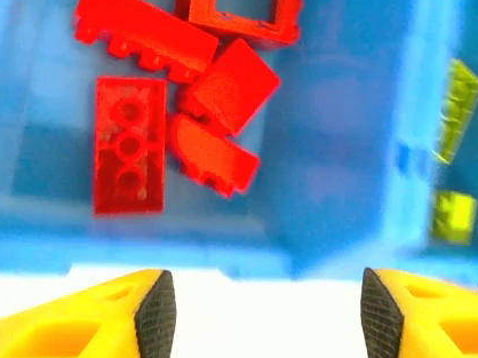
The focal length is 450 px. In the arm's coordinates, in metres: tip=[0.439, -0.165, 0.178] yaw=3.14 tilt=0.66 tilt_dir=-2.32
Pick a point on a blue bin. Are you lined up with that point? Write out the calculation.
Blue bin: at (425, 18)
Spot straight below the gripper: (136, 203)
Error right in the picture ≈ 0.091 m
Error up in the picture ≈ 0.076 m
Picture right, in the arm's axes = (cos(yaw), sin(yaw)) = (cos(3.14), sin(3.14)) = (-1.000, 0.002)
Picture up, in the arm's axes = (-sin(yaw), cos(yaw)) = (-0.002, -1.000)
Move = error right × picture right + error up × picture up = 0.091 × (-1.000, 0.002) + 0.076 × (-0.002, -1.000) = (-0.091, -0.076) m
Target = tip + move = (0.439, -0.165) + (-0.091, -0.076) = (0.348, -0.241) m
Length of the move = √((-0.091)² + (-0.076)²) = 0.119 m
Lined up (within 0.02 m)? 0.119 ≥ 0.02, so no
